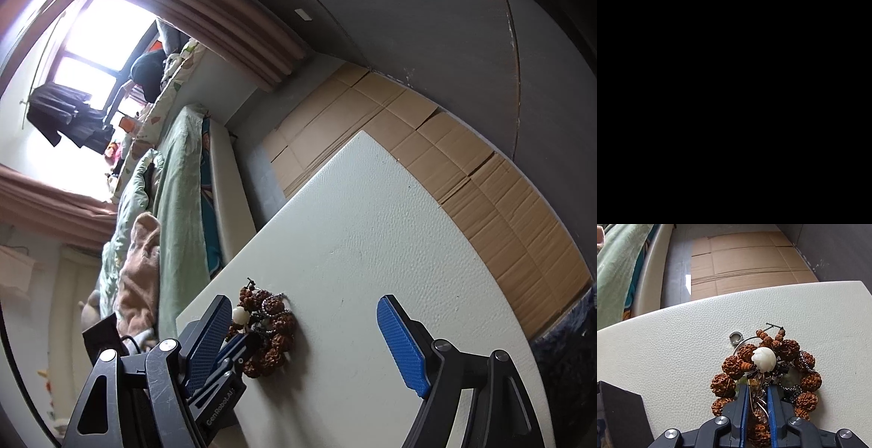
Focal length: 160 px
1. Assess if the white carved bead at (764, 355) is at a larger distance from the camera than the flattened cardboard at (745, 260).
no
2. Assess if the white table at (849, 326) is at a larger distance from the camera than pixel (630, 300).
no
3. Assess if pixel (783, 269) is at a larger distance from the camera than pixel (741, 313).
yes
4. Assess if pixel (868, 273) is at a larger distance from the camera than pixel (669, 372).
yes
